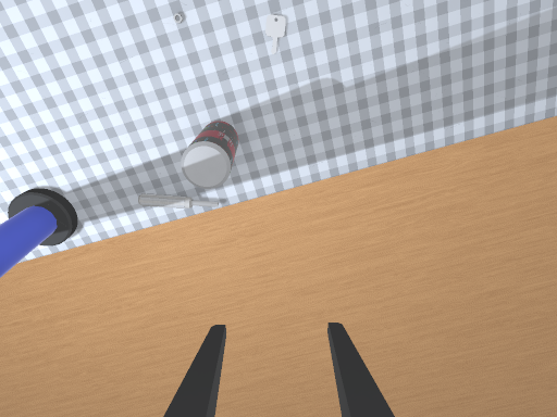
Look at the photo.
Operator: From this vantage point, how far off is the surface at x=99, y=228 in millimetres? Digits only.
Robot: 519
Operator: In this picture, how far from the camera is the surface at x=554, y=109 in millimetres? Digits only.
Robot: 472
Operator: Give me the range from the camera to the surface at x=193, y=348. (Unit: millimetres) Digits only.
Robot: 1749
